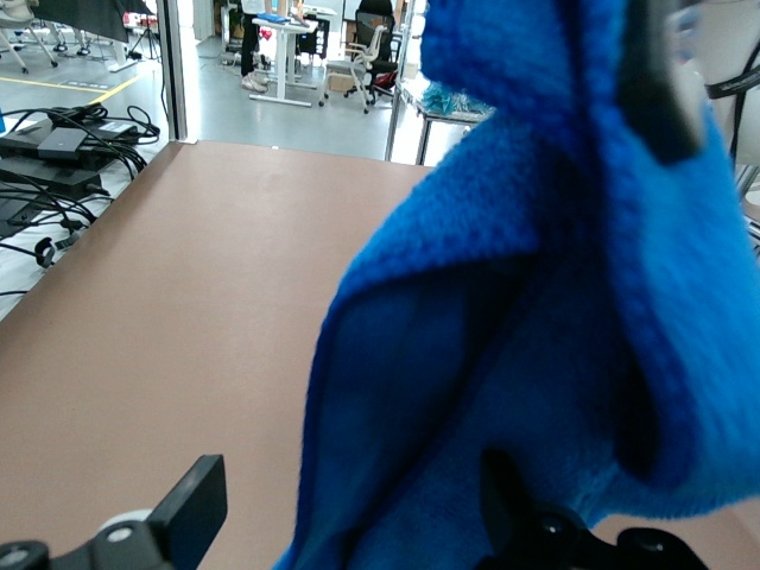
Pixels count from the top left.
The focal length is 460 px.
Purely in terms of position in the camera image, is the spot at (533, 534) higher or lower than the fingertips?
lower
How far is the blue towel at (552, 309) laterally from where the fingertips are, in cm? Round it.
5 right
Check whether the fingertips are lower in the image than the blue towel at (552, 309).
yes
